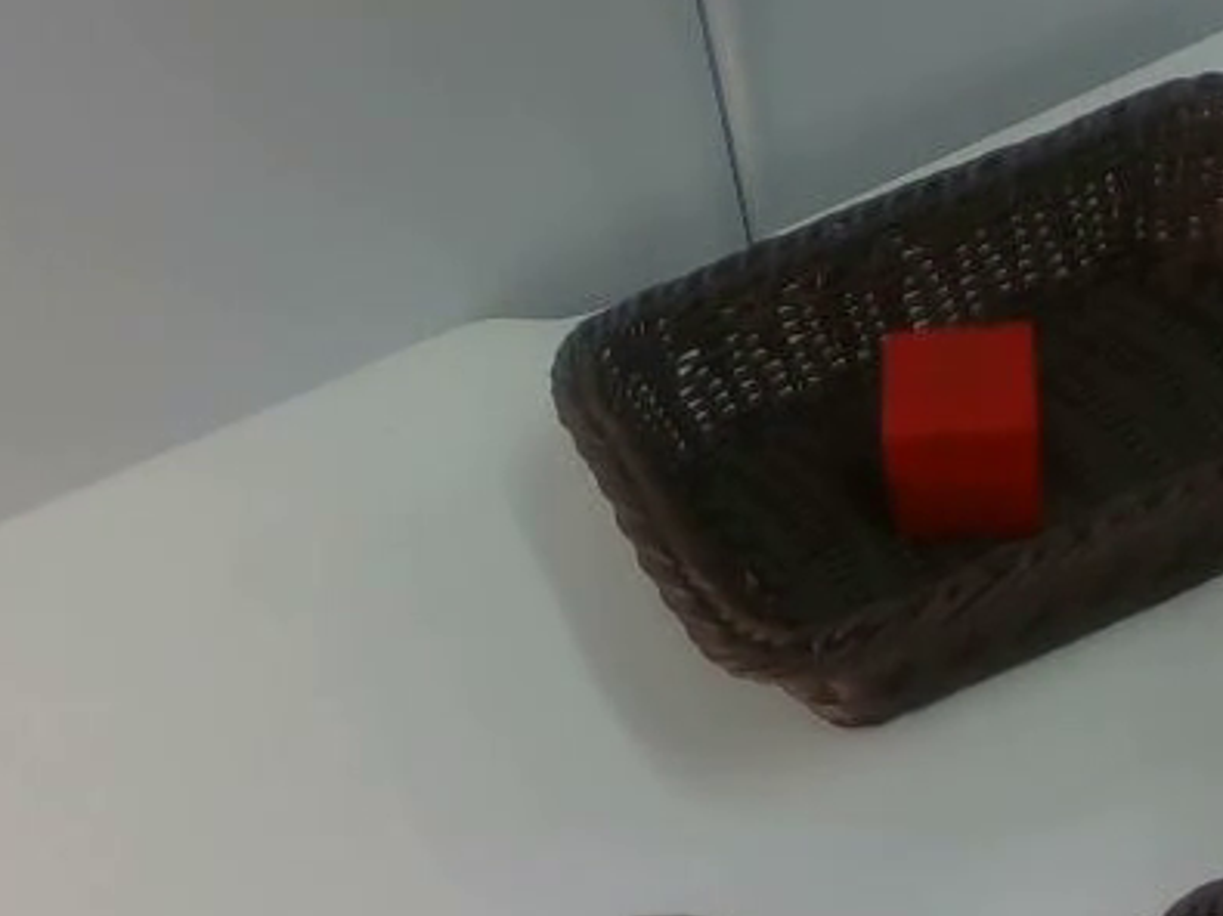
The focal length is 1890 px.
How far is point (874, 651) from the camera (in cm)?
54.3
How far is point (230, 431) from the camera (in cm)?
76.6
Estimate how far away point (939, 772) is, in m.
0.590
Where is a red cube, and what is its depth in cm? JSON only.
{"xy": [967, 431], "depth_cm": 59.7}
